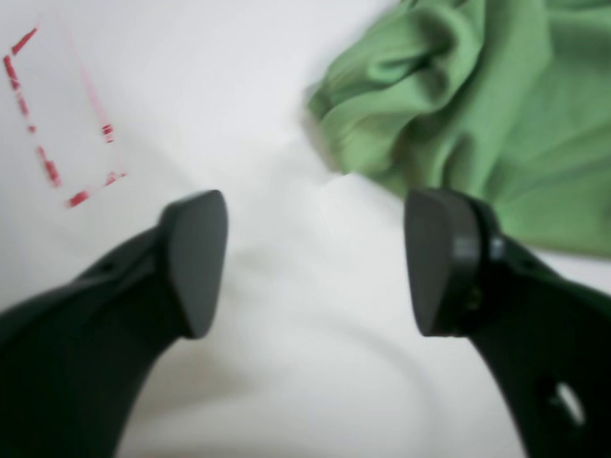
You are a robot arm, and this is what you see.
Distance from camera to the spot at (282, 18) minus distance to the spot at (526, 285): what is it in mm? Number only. 161
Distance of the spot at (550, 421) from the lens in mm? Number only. 63
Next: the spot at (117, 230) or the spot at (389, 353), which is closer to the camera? spot at (389, 353)
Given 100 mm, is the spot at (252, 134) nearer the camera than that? no
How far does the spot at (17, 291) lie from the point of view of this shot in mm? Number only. 379
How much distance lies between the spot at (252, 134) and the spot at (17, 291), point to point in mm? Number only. 327
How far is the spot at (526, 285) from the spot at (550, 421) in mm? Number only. 26
